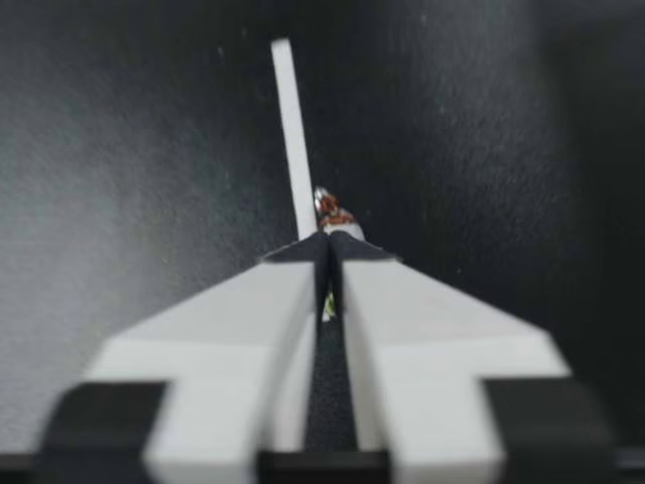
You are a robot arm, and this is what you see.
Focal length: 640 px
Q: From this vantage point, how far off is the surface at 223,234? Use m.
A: 0.29 meters.
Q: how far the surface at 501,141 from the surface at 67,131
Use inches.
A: 8 inches.
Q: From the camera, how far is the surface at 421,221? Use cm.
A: 29 centimeters.
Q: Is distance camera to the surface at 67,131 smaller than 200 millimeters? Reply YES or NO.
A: NO.
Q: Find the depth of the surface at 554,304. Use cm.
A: 27 centimeters.
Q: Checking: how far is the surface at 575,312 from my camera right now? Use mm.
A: 268 millimeters.
